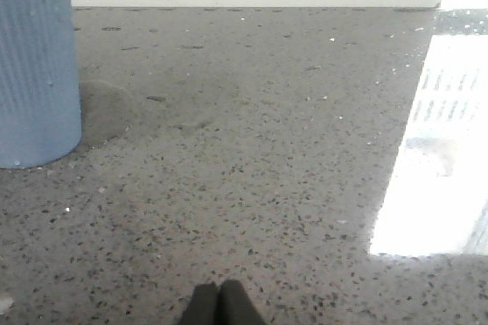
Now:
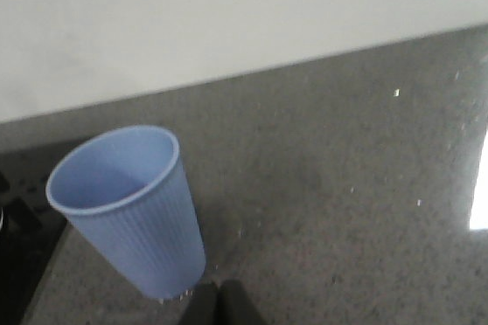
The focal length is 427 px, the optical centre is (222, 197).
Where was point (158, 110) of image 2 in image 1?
[72, 19]
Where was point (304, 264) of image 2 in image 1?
[202, 154]
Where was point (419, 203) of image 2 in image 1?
[341, 118]
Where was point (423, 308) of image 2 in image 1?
[330, 202]
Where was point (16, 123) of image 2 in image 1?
out of view
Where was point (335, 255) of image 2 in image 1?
[240, 150]
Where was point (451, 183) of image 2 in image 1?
[376, 106]
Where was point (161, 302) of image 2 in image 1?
[8, 172]
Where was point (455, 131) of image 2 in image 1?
[385, 71]
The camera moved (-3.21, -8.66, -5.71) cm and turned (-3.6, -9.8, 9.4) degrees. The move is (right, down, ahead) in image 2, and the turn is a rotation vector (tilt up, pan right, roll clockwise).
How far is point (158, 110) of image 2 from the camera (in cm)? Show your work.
Same point in image 1: (72, 19)
Lens distortion: small
Without the rotation = (72, 19) rotated by (3.6, 9.8, -9.4) degrees = (119, 17)
Parallax in y = 17 − 110 = -93 px
Pixels from centre = 17 − 197 = -180 px
Depth = (focal length × move down − pixels from centre × move ahead) / parallax = (427 × (-8.66) − (-180) × (-5.71)) / (-93) = (-3697.82 − 1027.8) / (-93) = -4725.62 / (-93) = 50.8 cm
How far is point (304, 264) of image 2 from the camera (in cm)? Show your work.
Same point in image 1: (202, 154)
Lens distortion: small
Without the rotation = (202, 154) rotated by (3.6, 9.8, -9.4) degrees = (266, 124)
Parallax in y = 124 − 264 = -140 px
Pixels from centre = 124 − 197 = -73 px
Depth = (focal length × move down − pixels from centre × move ahead) / parallax = (427 × (-8.66) − (-73) × (-5.71)) / (-140) = (-3697.82 − 416.83) / (-140) = -4114.65 / (-140) = 29.4 cm
